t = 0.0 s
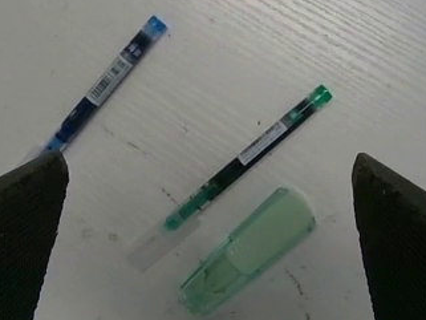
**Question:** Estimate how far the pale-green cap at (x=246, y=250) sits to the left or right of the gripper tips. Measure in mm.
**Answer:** It's 15 mm right.

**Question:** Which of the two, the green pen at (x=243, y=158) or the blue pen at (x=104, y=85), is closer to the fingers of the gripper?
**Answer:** the green pen

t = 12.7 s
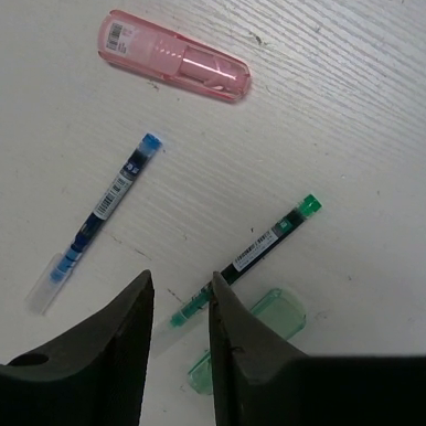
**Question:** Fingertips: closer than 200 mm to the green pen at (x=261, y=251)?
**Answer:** Yep.

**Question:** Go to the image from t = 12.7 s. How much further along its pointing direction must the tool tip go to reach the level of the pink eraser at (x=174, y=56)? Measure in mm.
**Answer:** 134 mm.

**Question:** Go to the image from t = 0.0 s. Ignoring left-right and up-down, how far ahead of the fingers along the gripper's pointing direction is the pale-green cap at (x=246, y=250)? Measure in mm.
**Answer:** 32 mm.

